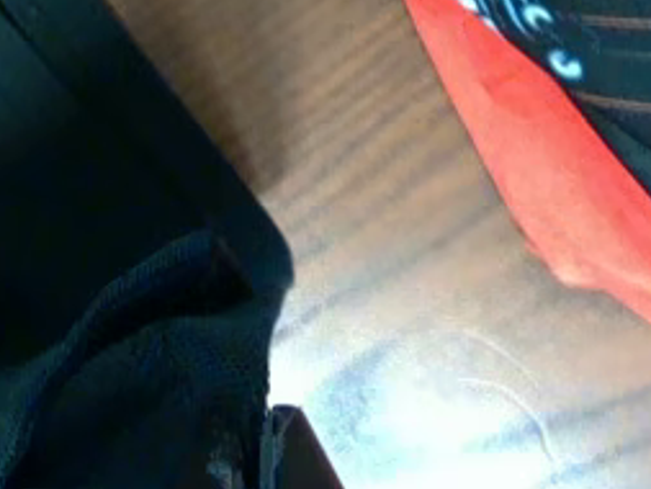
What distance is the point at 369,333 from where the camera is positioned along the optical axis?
0.760 ft

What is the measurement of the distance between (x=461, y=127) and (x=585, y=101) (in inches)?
1.41

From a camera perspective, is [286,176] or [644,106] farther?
[286,176]

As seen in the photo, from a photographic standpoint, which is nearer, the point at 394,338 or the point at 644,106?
the point at 644,106

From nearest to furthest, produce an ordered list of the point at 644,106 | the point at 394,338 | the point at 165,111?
the point at 644,106 → the point at 165,111 → the point at 394,338

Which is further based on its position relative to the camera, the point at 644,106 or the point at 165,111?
the point at 165,111

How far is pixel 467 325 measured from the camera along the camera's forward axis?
0.234m

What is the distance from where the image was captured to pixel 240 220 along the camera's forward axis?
0.719 feet

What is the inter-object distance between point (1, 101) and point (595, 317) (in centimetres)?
16.9

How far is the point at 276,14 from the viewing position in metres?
0.212

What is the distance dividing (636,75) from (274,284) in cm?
10.1

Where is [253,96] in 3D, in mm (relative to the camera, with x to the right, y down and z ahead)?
(-19, -39, 216)

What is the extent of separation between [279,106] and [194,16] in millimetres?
32

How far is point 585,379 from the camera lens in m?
0.240

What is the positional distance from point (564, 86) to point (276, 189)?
76 millimetres

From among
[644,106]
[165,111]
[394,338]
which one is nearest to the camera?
[644,106]

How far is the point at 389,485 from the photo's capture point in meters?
0.241

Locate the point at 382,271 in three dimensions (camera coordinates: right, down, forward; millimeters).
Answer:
(15, 7, 229)

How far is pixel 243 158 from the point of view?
8.62 inches

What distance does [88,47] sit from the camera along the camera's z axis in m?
0.208

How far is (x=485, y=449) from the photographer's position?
0.792 ft

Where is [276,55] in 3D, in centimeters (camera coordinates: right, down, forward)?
(-1.3, -4.9, 21.4)

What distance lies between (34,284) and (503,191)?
125 millimetres
